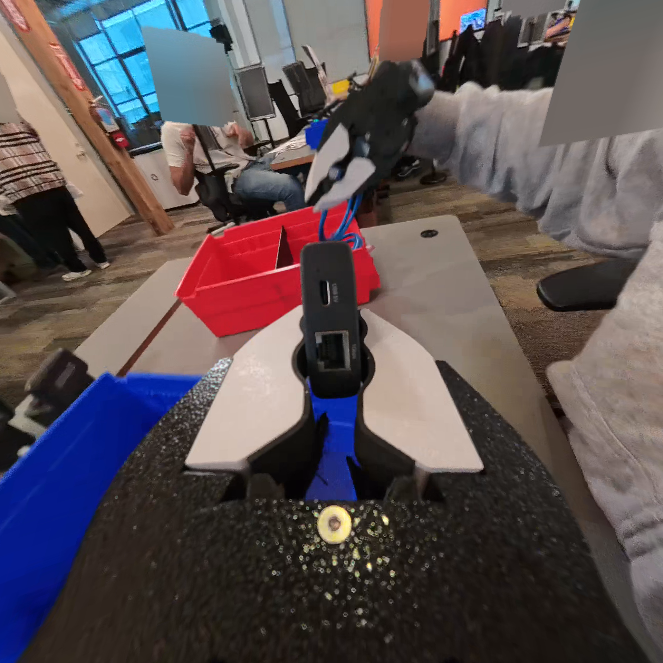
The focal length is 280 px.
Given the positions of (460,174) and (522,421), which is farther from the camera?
(460,174)

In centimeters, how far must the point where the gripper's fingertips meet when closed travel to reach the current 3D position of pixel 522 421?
24.4

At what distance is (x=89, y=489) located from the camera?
11.10 inches

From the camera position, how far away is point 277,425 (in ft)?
0.235

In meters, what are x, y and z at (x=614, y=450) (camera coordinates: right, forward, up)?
(0.193, 0.190, -0.081)

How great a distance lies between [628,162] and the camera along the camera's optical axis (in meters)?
0.258

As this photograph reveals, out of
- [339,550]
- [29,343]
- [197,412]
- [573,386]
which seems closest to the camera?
[339,550]

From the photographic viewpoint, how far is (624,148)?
259 mm

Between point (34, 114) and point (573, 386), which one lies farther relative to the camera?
point (34, 114)

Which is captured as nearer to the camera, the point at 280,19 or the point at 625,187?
the point at 625,187

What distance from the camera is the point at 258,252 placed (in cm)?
57.4

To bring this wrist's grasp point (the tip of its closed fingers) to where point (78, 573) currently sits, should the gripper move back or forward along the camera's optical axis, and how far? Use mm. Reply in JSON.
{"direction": "back", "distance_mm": 97}

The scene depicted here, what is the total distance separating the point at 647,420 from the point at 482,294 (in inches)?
10.27

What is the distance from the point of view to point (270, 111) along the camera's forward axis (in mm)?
2228

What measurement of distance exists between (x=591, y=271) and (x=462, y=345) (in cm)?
24.9

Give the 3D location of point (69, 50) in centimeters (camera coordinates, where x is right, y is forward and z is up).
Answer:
(-361.2, 383.6, 386.9)

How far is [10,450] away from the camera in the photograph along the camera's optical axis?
14.41 inches

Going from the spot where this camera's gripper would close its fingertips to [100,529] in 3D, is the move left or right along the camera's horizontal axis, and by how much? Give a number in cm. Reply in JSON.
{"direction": "left", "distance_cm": 4.4}

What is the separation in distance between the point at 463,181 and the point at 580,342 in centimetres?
111.9

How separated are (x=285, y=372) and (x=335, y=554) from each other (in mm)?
52

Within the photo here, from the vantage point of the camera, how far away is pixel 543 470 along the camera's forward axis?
6.2cm

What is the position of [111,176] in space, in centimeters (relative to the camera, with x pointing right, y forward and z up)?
(-330.2, 416.6, 231.5)

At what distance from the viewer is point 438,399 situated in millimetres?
80

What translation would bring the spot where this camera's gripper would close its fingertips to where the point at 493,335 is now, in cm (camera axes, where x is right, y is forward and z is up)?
(20.4, 20.7, -1.5)

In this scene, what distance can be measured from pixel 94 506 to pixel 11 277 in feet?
15.741

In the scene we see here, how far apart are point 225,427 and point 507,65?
3.898 m

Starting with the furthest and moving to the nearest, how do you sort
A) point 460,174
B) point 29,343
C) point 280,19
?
point 280,19 → point 29,343 → point 460,174
